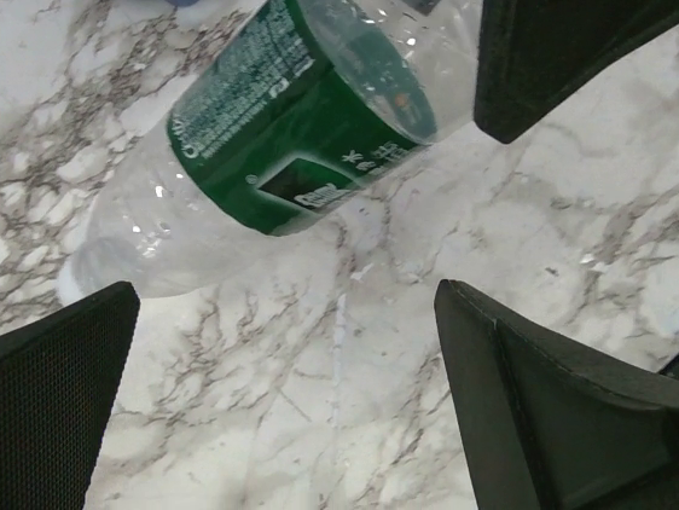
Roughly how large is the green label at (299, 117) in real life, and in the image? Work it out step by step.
Real size ≈ 5.4 cm
Edges: (228, 46), (366, 185)
Size in the image = √((366 − 228)² + (185 − 46)²) = 196 px
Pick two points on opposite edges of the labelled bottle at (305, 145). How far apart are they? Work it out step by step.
Real size ≈ 5.3 cm
Edges: (213, 64), (356, 190)
Size in the image = √((356 − 213)² + (190 − 64)²) = 191 px
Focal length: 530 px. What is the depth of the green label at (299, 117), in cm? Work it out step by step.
Distance from the camera = focal length × real size / size in the image = 530 × 5.4 / 196 = 14.6 cm
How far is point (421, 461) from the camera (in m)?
0.345
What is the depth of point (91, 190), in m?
0.379
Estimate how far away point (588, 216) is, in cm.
35.9
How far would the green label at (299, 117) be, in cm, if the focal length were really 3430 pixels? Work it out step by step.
Distance from the camera = focal length × real size / size in the image = 3430 × 5.4 / 196 = 94.5 cm
